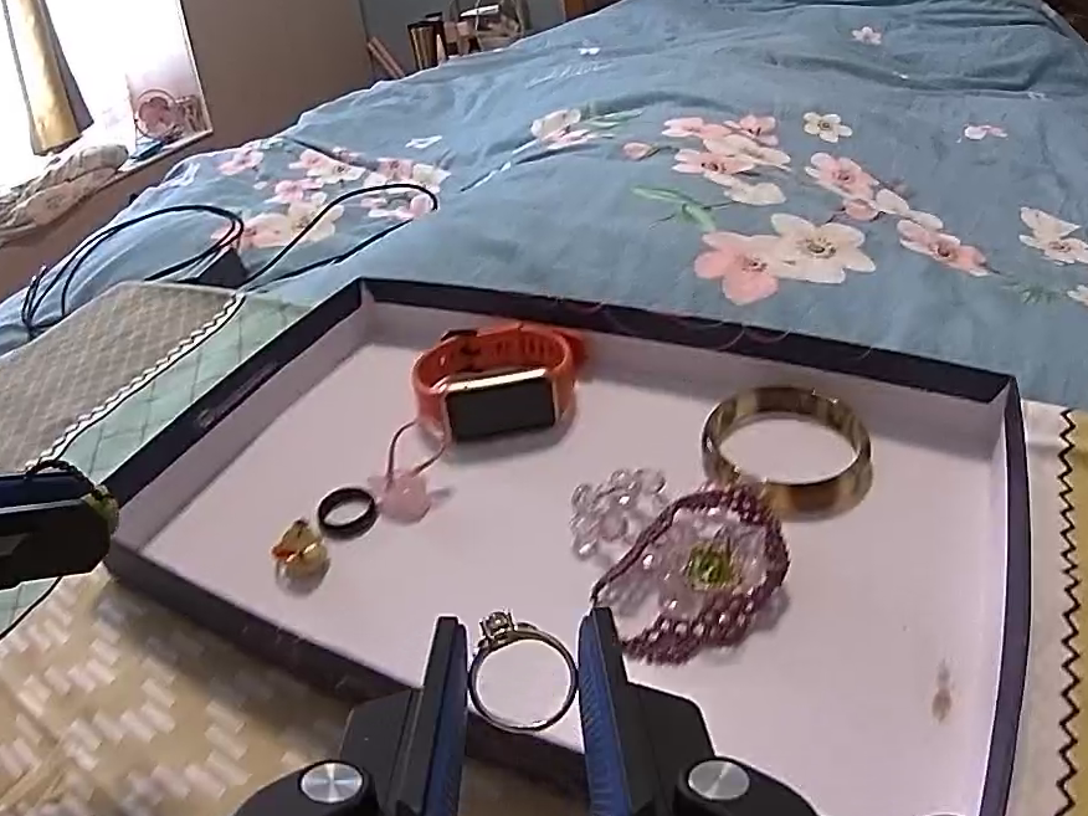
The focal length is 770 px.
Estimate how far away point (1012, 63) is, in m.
1.168
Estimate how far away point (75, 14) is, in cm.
193.6
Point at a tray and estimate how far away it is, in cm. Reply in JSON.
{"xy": [882, 693], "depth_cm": 18.7}
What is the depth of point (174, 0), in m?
1.978
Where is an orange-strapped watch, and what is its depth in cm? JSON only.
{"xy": [516, 385], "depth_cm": 28.5}
